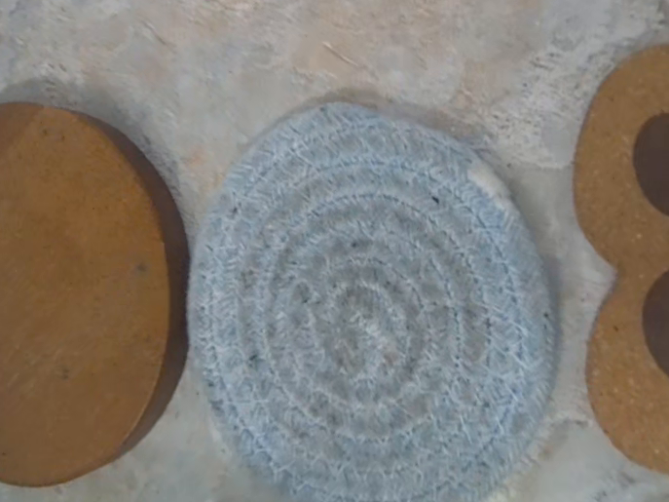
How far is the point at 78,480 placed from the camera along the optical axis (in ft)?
0.740

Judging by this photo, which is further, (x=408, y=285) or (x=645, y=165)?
(x=408, y=285)

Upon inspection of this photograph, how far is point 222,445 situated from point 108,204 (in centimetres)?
7.3

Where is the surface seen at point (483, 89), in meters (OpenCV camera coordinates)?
(0.039, -0.039, 0.165)

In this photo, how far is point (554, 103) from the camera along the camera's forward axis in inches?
6.19

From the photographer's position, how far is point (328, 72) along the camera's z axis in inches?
7.27

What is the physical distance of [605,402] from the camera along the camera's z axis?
14.8 centimetres

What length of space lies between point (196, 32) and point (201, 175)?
0.039 m

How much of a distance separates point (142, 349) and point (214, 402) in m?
0.025

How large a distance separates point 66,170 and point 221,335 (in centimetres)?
6.5

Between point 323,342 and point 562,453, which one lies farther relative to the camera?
point 323,342

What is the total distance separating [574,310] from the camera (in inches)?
6.17

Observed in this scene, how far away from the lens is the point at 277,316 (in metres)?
0.186

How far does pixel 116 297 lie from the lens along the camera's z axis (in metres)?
0.203

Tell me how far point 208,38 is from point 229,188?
0.142ft

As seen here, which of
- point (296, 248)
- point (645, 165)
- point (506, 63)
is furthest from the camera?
point (296, 248)

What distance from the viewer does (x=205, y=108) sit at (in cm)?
20.2

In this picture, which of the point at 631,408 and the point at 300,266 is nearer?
the point at 631,408

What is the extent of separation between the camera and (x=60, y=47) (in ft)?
0.739

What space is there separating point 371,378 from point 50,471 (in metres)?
0.106

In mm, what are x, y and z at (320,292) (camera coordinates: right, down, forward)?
(-3, 11, 180)

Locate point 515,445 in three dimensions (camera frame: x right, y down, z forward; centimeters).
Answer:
(4.6, 4.6, 15.8)

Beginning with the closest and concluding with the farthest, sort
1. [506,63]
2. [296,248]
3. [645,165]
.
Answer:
[645,165] < [506,63] < [296,248]
